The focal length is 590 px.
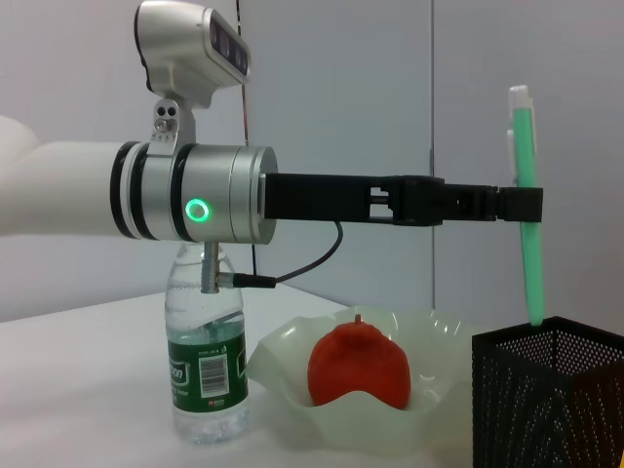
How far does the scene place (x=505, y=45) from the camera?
0.557 meters

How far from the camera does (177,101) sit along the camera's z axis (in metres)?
0.342

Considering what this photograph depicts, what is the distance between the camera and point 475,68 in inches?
23.10

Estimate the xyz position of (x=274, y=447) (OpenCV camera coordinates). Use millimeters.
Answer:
(-34, 160, 449)

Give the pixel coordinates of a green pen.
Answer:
[526,224]

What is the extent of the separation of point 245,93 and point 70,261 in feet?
1.202

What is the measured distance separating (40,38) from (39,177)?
53.5cm

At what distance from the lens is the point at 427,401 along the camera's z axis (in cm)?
50.8

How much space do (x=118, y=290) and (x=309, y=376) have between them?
483 mm

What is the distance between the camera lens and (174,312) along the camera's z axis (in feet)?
1.441

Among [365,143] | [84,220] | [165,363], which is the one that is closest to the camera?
[84,220]

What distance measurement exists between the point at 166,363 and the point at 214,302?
0.722 feet

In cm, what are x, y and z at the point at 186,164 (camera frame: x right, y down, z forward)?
(-7.5, -4.0, 33.7)

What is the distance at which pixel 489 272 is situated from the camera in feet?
1.994

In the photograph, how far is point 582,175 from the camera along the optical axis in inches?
20.21

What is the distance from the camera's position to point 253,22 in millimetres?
898

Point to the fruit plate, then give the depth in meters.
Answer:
(284, 364), 0.519 meters

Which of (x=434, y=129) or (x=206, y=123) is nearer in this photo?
(x=434, y=129)

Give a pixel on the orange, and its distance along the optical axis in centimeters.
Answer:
[358, 364], 47.4 centimeters
